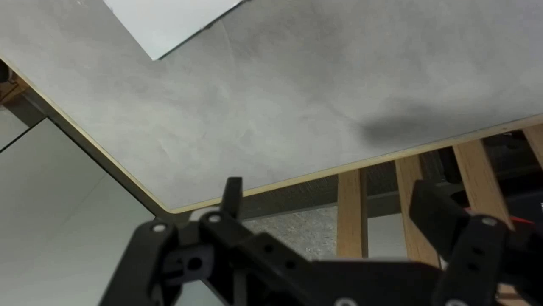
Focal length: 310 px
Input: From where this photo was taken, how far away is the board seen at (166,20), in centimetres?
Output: About 20.7 centimeters.
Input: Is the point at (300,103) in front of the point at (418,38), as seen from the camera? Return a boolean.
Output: False
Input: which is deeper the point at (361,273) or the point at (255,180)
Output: The point at (255,180).
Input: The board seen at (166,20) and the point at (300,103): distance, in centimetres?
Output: About 10.6 centimeters.
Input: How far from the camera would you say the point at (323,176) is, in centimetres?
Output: About 26.9 centimeters.
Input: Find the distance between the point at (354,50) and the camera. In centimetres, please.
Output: About 19.2 centimeters.
